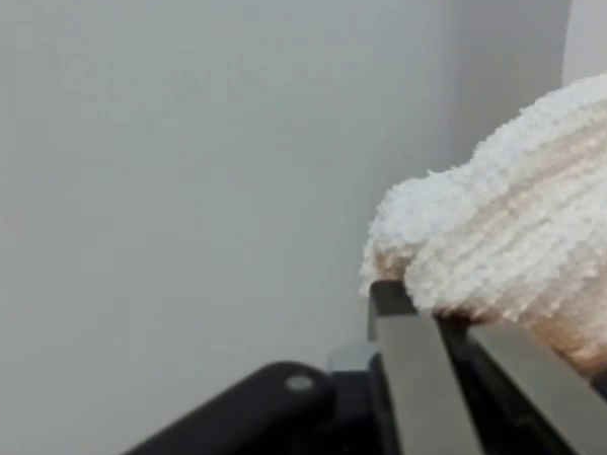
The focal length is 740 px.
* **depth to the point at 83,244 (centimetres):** 67.6
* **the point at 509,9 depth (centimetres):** 93.1
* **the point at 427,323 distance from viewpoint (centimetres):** 14.1
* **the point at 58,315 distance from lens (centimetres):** 67.5
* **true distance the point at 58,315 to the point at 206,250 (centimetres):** 15.6
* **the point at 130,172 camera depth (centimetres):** 69.3
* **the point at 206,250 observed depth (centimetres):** 74.6
